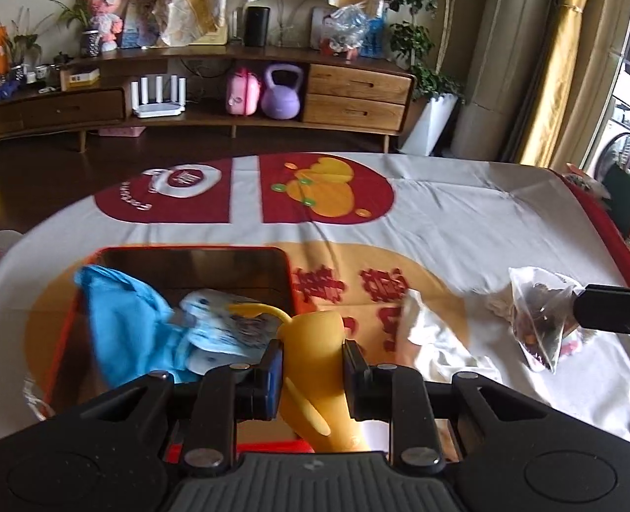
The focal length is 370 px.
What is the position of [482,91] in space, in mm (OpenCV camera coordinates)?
(890, -877, 1684)

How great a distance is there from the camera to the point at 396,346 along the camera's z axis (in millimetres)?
337

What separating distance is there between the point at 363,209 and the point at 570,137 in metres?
1.732

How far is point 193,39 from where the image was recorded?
1.498 metres

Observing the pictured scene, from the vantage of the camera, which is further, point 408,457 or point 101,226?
point 101,226

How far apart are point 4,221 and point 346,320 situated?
58.47 inches

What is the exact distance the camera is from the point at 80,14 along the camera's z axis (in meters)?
1.220

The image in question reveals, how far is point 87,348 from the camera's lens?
24.6cm

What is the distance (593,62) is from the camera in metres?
1.271

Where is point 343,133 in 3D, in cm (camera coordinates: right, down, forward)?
(15.0, -63.5, 184.9)

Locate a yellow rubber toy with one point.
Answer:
(318,351)

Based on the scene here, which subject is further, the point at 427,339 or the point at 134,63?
the point at 134,63

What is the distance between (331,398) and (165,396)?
73mm

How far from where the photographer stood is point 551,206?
61.0 cm

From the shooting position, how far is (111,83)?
1388 mm

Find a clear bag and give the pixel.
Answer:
[538, 314]

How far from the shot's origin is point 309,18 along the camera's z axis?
163.3cm

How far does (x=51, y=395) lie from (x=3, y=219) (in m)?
1.441

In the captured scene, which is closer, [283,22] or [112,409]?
[112,409]
